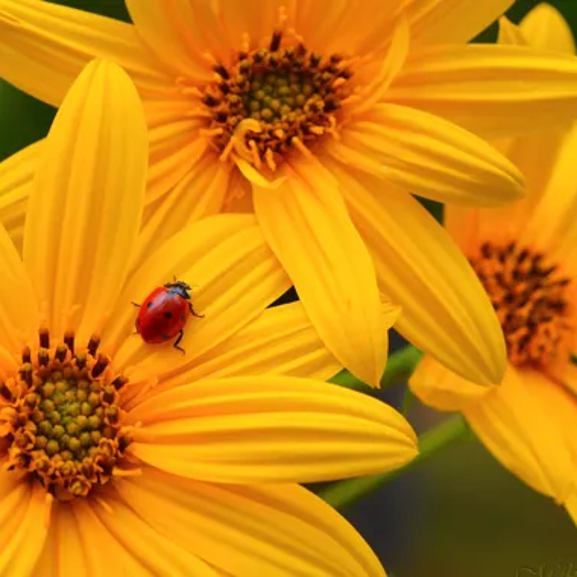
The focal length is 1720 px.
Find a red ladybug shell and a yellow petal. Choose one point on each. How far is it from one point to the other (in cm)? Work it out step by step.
Red ladybug shell: at (164, 313), depth ≈ 17.5 cm
Yellow petal: at (268, 430), depth ≈ 17.2 cm
Gap across the image ≈ 1.6 cm
Depth gap = 17.5 − 17.2 = 0.3 cm
Distance = √(gap across the image² + depth gap²) = √(1.6² + 0.3²) = 1.6 cm
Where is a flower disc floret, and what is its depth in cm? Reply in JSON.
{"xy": [64, 416], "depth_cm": 18.5}
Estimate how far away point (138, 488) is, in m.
0.180
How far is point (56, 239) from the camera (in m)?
0.181
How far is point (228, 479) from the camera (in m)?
0.172
